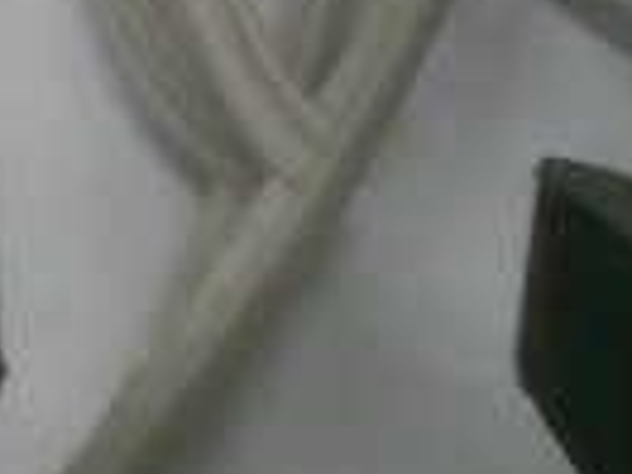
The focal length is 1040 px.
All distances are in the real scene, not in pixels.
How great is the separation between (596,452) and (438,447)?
0.04 metres

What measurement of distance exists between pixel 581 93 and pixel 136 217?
0.07 m

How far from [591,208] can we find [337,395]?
53 millimetres

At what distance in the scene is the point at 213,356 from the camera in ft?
0.45

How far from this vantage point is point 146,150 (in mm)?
151

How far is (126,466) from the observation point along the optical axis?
13.3cm

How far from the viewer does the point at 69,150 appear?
0.15 meters

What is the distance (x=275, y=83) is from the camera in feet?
0.49

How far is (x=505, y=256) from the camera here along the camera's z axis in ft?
0.47

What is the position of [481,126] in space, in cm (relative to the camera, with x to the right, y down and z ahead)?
(2.3, -1.6, 15.1)

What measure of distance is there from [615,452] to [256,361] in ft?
0.19

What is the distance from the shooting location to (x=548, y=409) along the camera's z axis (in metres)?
0.10

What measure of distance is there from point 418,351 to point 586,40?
0.174 ft

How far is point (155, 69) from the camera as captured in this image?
15.3 cm

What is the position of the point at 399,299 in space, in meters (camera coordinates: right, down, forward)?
(0.010, 0.008, 0.142)

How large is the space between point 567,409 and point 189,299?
0.06 meters

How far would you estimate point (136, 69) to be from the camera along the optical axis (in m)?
0.15

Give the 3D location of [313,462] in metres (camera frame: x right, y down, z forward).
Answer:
(-0.001, 0.028, 0.134)
